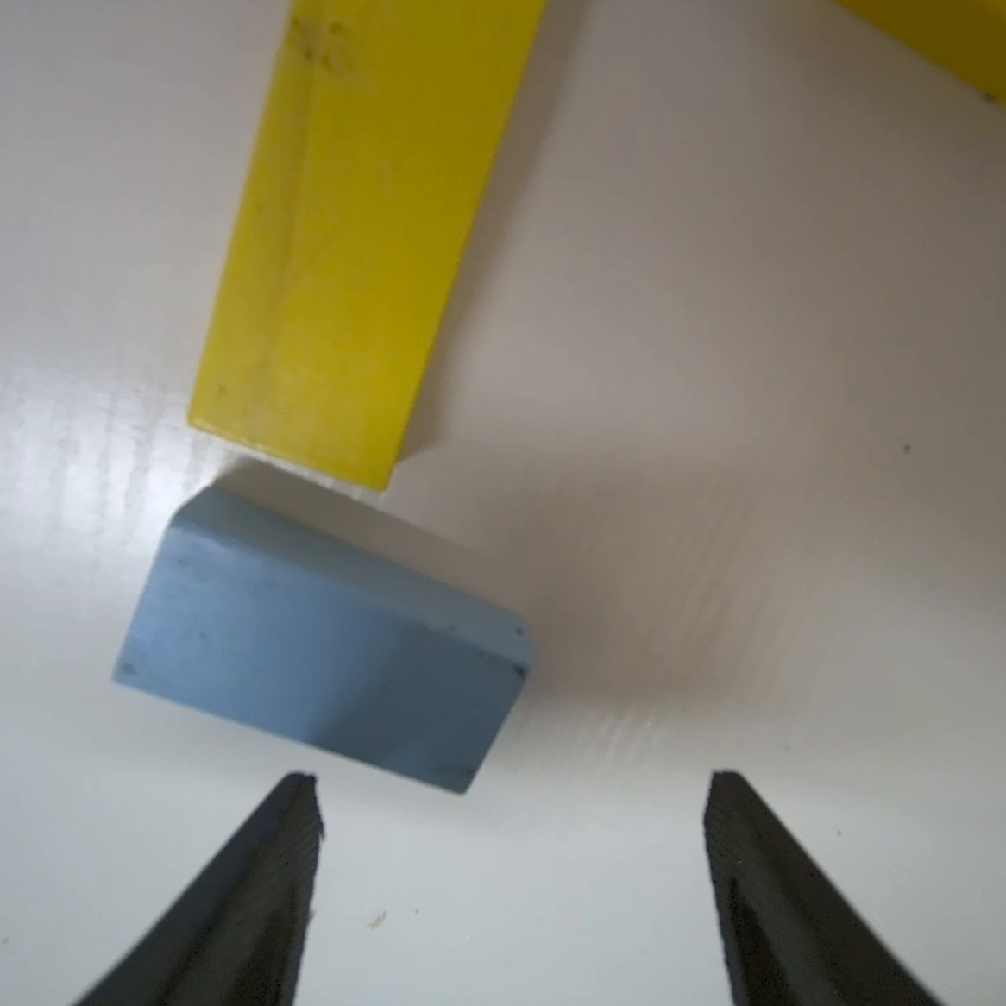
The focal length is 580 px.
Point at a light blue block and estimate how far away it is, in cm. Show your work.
Location: (288, 631)
Edge pixels: (149, 577), (508, 711)
Size in pixels = sqrt((508 - 149)^2 + (711 - 577)^2) = 383 px
Actual size: about 6.0 cm
Distance from the camera = focal length * actual size / size in pixels = 580 * 6.0 / 383 = 9.1 cm
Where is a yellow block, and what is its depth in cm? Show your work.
Location: (404, 53)
Edge pixels: (251, 165), (468, 234)
Size in pixels = sqrt((468 - 251)^2 + (234 - 165)^2) = 228 px
Actual size: about 2.9 cm
Distance from the camera = focal length * actual size / size in pixels = 580 * 2.9 / 228 = 7.4 cm
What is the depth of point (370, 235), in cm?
8.0
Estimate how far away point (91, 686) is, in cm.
10.1
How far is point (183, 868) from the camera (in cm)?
11.4
